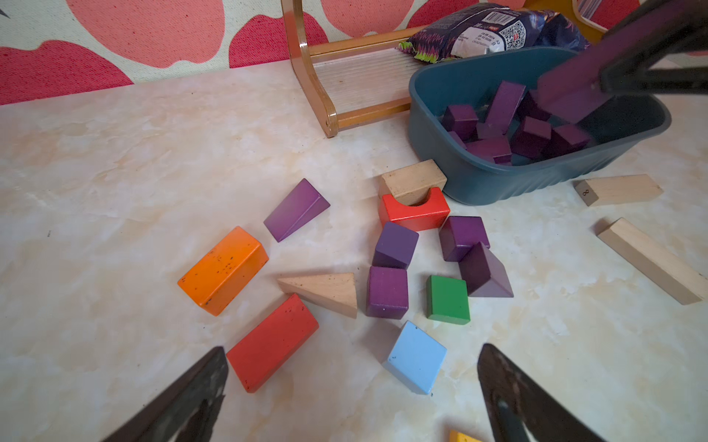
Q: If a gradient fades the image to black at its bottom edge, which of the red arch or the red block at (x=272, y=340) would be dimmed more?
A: the red block
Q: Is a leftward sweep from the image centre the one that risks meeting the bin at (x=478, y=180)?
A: no
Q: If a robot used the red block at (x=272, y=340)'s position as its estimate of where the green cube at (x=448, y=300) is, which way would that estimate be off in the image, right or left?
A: left
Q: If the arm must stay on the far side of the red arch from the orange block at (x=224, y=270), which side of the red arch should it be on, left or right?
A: right
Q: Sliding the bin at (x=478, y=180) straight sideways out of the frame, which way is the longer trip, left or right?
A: left
